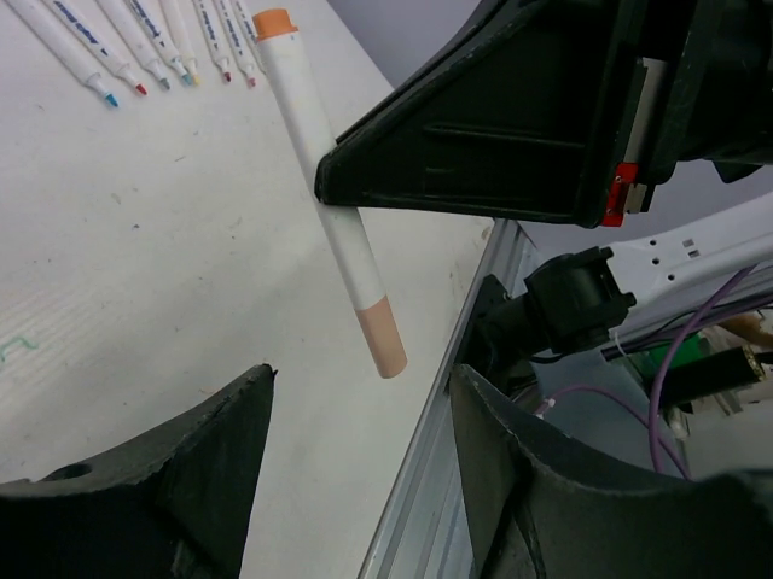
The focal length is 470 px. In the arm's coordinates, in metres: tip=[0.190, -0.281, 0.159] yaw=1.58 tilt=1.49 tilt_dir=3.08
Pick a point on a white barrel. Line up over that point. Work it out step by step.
White barrel: at (288, 69)
Spot straight below the gripper: (173, 469)
Offset right in the picture: about -0.059 m (measured in the arm's xy plane; from this camera angle, the point appears right of the landing spot)
Offset up in the picture: about 0.059 m
Picture right, in the arm's axes = (cos(yaw), sin(yaw)) = (cos(1.58), sin(1.58)) = (-0.009, 1.000)
Picture up, in the arm's axes = (-sin(yaw), cos(yaw)) = (-1.000, -0.009)
Move = offset right * picture right + offset up * picture up = -0.059 * (-0.009, 1.000) + 0.059 * (-1.000, -0.009) = (-0.058, -0.060) m
Target = tip + move = (0.190, -0.281) + (-0.058, -0.060) = (0.132, -0.341) m
Distance to move = sqrt((-0.058)^2 + (-0.060)^2) = 0.083 m
Lined up before the move (within 0.02 m)? 0.083 >= 0.02, so no
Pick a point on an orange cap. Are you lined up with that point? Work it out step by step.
Orange cap: at (272, 23)
Spot straight below the gripper: (173, 469)
Offset right in the picture: about -0.068 m (measured in the arm's xy plane; from this camera angle, the point appears right of the landing spot)
Offset up in the picture: about 0.065 m
Picture right, in the arm's axes = (cos(yaw), sin(yaw)) = (cos(1.58), sin(1.58)) = (-0.009, 1.000)
Picture up, in the arm's axes = (-sin(yaw), cos(yaw)) = (-1.000, -0.009)
Move = offset right * picture right + offset up * picture up = -0.068 * (-0.009, 1.000) + 0.065 * (-1.000, -0.009) = (-0.064, -0.069) m
Target = tip + move = (0.190, -0.281) + (-0.064, -0.069) = (0.126, -0.350) m
Distance to move = sqrt((-0.064)^2 + (-0.069)^2) = 0.094 m
Lined up (within 0.02 m)? 0.094 >= 0.02, so no
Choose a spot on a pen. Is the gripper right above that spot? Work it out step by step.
Pen: at (63, 47)
Spot straight below the gripper: (173, 469)
Offset right in the picture: about -0.136 m
Offset up in the picture: about 0.228 m
Picture right, in the arm's axes = (cos(yaw), sin(yaw)) = (cos(1.58), sin(1.58)) = (-0.009, 1.000)
Picture up, in the arm's axes = (-sin(yaw), cos(yaw)) = (-1.000, -0.009)
Move = offset right * picture right + offset up * picture up = -0.136 * (-0.009, 1.000) + 0.228 * (-1.000, -0.009) = (-0.227, -0.138) m
Target = tip + move = (0.190, -0.281) + (-0.227, -0.138) = (-0.037, -0.419) m
Distance to move = sqrt((-0.227)^2 + (-0.138)^2) = 0.266 m
Lined up (within 0.02 m)? 0.266 >= 0.02, so no
